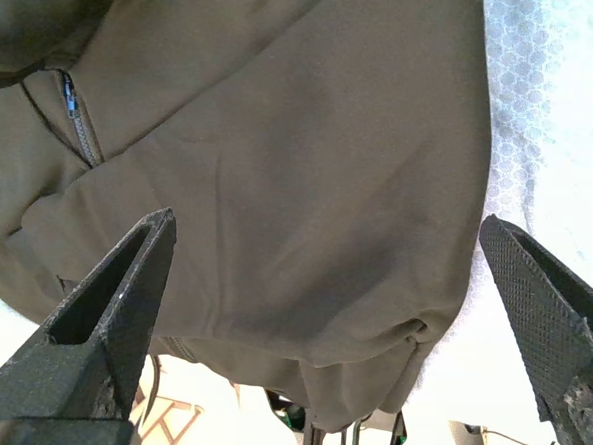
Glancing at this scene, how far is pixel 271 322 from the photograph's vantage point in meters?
0.292

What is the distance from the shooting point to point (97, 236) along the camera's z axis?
350 mm

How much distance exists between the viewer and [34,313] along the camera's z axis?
484mm

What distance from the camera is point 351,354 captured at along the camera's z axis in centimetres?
26.5

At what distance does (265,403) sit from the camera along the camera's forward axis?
96.5 centimetres

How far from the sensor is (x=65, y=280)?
1.382 feet

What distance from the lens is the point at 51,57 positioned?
0.272 metres

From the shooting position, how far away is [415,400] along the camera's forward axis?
0.311 m
